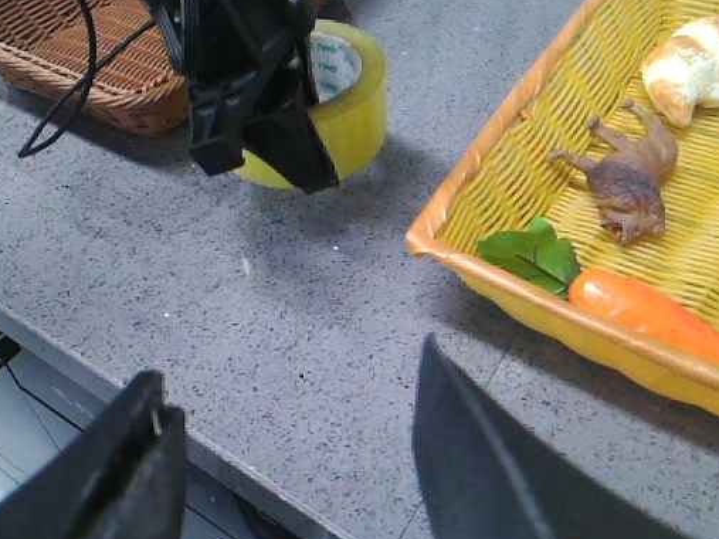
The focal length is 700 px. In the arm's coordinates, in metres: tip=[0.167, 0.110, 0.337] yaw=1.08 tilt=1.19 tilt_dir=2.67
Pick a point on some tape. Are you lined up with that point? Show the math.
Tape: pixel (346, 56)
Where the gripper would land if lowered vertically: below the image
Gap right in the image ≈ 0.029 m
Gap up in the image ≈ 0.315 m
Image right, in the arm's axes = (cos(yaw), sin(yaw)) = (cos(1.08), sin(1.08)) = (0.471, 0.882)
Image up, in the arm's axes = (-sin(yaw), cos(yaw)) = (-0.882, 0.471)
Move = gap right · image right + gap up · image up = 0.029 · (0.471, 0.882) + 0.315 · (-0.882, 0.471) = (-0.264, 0.174) m
New position = tip + move = (0.167, 0.110) + (-0.264, 0.174) = (-0.097, 0.284) m
Length of the move = √((-0.264)² + 0.174²) = 0.316 m
Lined up (within 0.02 m)? 0.316 ≥ 0.02, so no
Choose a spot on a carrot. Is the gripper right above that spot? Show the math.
Carrot: pixel (614, 297)
Where the gripper would land if lowered vertically: below the image
Gap right in the image ≈ 0.149 m
Gap up in the image ≈ 0.167 m
Image right, in the arm's axes = (cos(yaw), sin(yaw)) = (cos(1.08), sin(1.08)) = (0.471, 0.882)
Image up, in the arm's axes = (-sin(yaw), cos(yaw)) = (-0.882, 0.471)
Move = gap right · image right + gap up · image up = 0.149 · (0.471, 0.882) + 0.167 · (-0.882, 0.471) = (-0.077, 0.210) m
New position = tip + move = (0.167, 0.110) + (-0.077, 0.210) = (0.090, 0.320) m
Length of the move = √((-0.077)² + 0.210²) = 0.224 m
Lined up (within 0.02 m)? 0.224 ≥ 0.02, so no
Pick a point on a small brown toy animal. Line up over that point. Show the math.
Small brown toy animal: pixel (627, 178)
Where the gripper would land if lowered vertically: below the image
Gap right in the image ≈ 0.187 m
Gap up in the image ≈ 0.257 m
Image right, in the arm's axes = (cos(yaw), sin(yaw)) = (cos(1.08), sin(1.08)) = (0.471, 0.882)
Image up, in the arm's axes = (-sin(yaw), cos(yaw)) = (-0.882, 0.471)
Move = gap right · image right + gap up · image up = 0.187 · (0.471, 0.882) + 0.257 · (-0.882, 0.471) = (-0.139, 0.286) m
New position = tip + move = (0.167, 0.110) + (-0.139, 0.286) = (0.028, 0.396) m
Length of the move = √((-0.139)² + 0.286²) = 0.318 m
Lined up already (within 0.02 m)? 0.318 ≥ 0.02, so no
